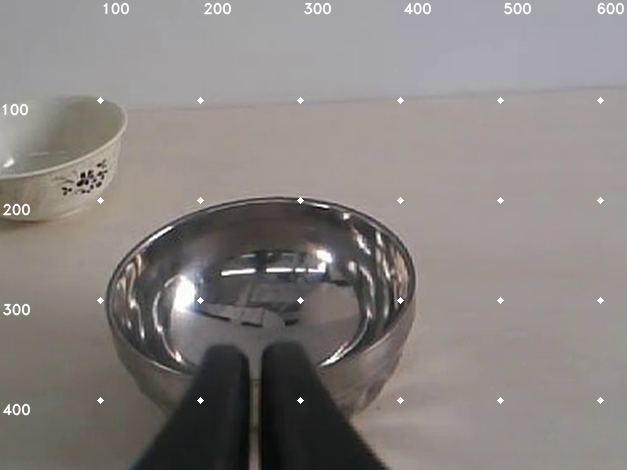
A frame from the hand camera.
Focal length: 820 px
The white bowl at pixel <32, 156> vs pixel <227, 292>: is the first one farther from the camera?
Yep
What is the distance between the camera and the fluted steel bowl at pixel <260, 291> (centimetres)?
40.6
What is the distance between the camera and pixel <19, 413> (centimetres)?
40.3
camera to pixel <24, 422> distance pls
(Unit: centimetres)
39.8
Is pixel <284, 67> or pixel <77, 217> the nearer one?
pixel <77, 217>
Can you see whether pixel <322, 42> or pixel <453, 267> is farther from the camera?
pixel <322, 42>
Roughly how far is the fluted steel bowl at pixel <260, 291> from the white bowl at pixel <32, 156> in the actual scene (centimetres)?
27.7
